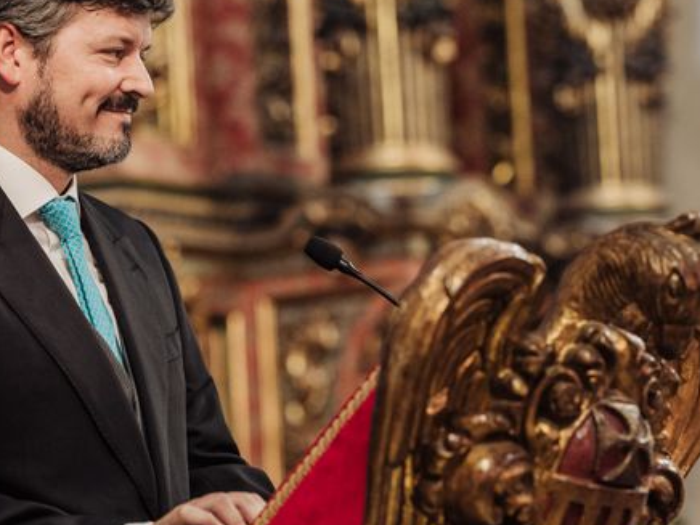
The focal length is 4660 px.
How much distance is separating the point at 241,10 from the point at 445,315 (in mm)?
7509

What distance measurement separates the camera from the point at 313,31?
1152cm

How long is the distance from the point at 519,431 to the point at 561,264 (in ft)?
28.1

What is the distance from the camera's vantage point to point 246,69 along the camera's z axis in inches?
451

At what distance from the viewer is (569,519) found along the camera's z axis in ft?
13.7

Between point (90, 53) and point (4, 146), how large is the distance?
0.17m

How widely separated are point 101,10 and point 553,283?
806 centimetres

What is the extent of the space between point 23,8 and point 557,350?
2.55 feet

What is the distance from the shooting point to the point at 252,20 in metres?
11.5

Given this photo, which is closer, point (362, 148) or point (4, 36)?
point (4, 36)

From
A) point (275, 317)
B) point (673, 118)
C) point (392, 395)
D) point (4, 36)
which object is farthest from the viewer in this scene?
point (673, 118)

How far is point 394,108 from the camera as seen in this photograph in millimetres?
11492

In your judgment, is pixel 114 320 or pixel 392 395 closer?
pixel 392 395

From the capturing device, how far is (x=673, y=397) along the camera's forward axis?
482 cm

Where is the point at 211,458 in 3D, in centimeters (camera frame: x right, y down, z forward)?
(-16, 22, 527)

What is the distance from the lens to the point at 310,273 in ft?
37.1

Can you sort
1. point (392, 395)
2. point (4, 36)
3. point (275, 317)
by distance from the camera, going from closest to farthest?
point (392, 395), point (4, 36), point (275, 317)

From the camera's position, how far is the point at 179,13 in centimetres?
1140

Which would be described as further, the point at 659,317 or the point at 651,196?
the point at 651,196

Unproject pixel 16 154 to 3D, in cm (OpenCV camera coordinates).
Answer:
(-35, -11, 484)

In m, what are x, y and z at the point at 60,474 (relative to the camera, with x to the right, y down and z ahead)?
(-0.28, 0.21, 4.58)

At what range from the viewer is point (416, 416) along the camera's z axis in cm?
404

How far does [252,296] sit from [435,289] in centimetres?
740
